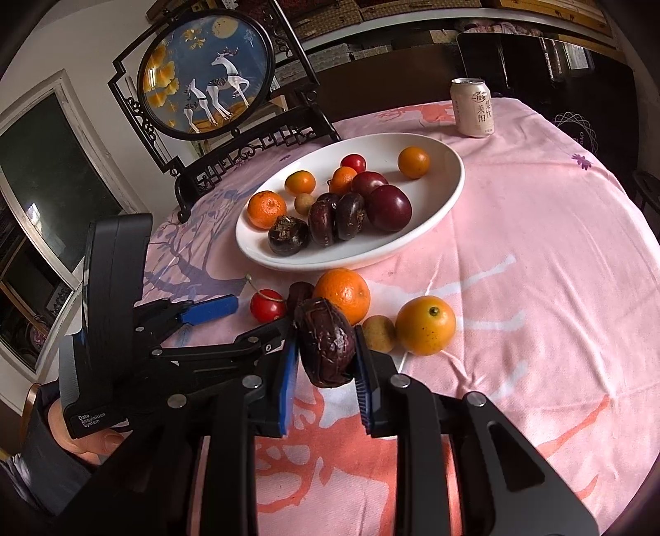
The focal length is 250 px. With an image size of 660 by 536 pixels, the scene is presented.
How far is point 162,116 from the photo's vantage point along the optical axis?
390 mm

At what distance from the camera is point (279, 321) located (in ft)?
0.600

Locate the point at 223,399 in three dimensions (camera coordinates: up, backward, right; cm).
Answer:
(-3.9, -6.5, -3.1)

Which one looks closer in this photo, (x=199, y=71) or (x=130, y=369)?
(x=130, y=369)

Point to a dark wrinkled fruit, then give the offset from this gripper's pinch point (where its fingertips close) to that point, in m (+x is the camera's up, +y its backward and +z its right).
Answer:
[326, 344], offset (0.006, 0.029, -0.001)

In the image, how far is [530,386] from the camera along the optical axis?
0.097 metres

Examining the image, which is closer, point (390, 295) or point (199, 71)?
point (390, 295)

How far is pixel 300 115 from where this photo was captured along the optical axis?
0.453 meters

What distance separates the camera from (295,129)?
0.477m

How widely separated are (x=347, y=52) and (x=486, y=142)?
0.999 metres

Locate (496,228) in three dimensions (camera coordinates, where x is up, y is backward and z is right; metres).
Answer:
(0.035, -0.179, 0.145)

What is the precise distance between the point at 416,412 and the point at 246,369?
9.0 centimetres

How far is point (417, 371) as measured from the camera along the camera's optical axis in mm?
138

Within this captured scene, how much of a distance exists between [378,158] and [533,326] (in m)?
0.278

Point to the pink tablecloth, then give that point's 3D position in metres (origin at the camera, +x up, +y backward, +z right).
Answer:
(516,289), at (-0.013, -0.140, 0.131)

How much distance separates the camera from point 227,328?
0.222 m

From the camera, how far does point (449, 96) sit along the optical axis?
784 mm

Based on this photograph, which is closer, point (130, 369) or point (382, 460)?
point (130, 369)

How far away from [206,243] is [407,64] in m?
1.035
